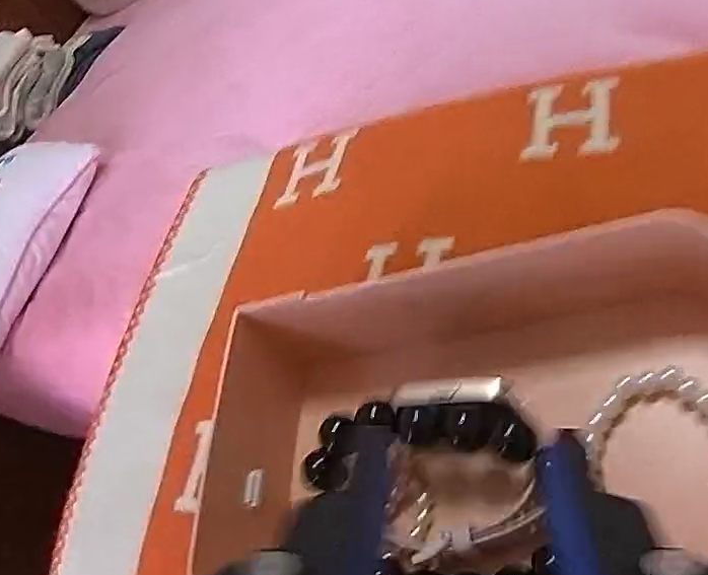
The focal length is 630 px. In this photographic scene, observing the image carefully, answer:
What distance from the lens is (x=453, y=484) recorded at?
17.5cm

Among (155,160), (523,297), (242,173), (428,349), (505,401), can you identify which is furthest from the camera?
(155,160)

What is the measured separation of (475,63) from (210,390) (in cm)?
35.5

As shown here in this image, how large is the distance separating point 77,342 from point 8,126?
45.49 inches

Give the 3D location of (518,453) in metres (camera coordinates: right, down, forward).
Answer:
(0.042, 0.044, 0.156)

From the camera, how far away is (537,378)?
0.183 meters

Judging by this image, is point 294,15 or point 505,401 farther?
point 294,15

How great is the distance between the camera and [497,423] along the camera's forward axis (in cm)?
15.6

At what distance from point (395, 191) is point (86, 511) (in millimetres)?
212

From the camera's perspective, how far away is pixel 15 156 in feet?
3.018

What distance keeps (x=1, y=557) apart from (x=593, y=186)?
1436mm

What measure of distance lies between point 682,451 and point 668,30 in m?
0.369

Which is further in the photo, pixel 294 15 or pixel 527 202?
pixel 294 15

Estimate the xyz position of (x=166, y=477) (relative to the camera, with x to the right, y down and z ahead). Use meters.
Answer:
(-0.083, 0.080, 0.253)

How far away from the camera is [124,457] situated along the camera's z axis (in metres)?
0.275

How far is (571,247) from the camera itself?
158 millimetres

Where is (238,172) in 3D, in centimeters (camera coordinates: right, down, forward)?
(-6.5, -6.3, 33.9)

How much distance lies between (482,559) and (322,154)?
20.6 cm

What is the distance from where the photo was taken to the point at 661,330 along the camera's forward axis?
6.42 inches

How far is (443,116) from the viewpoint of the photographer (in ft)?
0.882

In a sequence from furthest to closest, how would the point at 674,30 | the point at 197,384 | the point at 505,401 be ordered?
the point at 674,30 → the point at 197,384 → the point at 505,401

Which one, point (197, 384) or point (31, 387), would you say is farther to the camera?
point (31, 387)

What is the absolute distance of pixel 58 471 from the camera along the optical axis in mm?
1257
